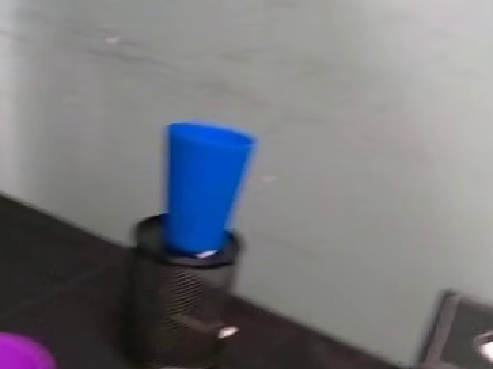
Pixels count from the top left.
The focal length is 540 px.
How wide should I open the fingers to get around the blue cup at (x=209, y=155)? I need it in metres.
0.049 m
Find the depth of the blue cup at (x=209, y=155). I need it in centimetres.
34.5 cm
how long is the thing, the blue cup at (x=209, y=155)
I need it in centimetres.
9.3 cm
